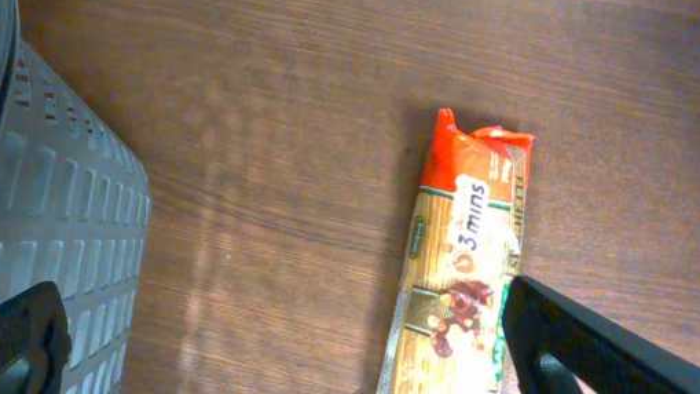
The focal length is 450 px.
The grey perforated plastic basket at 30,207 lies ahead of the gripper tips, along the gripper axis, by 7.2 centimeters.
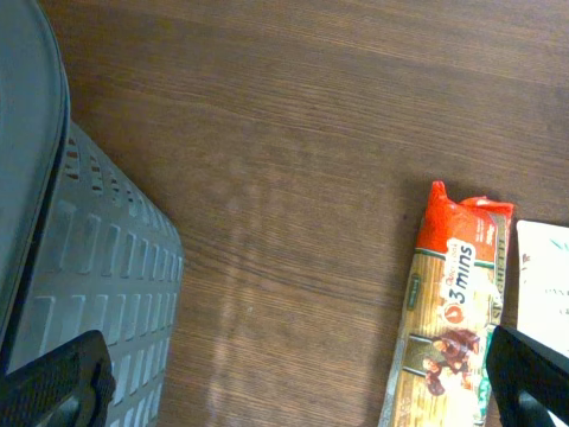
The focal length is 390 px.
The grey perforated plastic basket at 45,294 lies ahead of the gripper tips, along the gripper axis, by 4.5 centimeters.
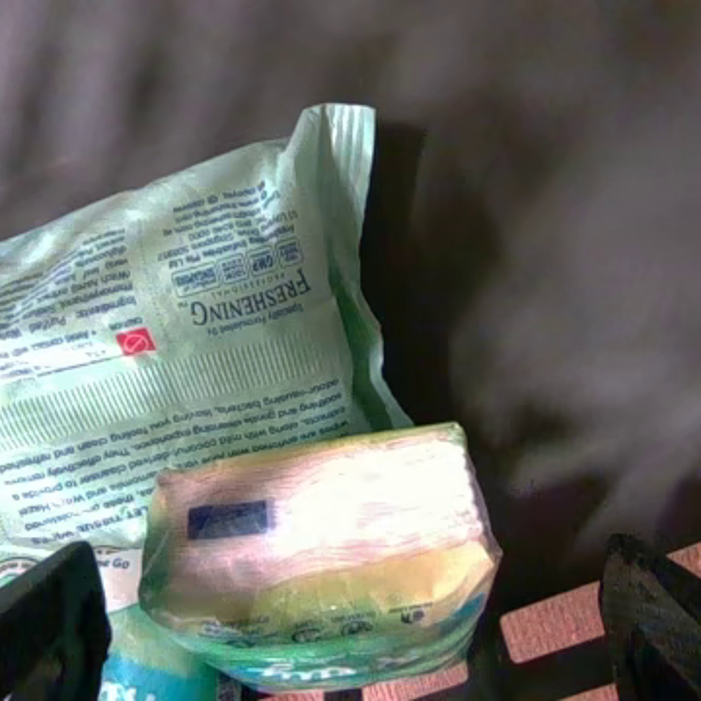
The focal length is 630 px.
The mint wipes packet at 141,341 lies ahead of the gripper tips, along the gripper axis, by 2.3 centimeters.
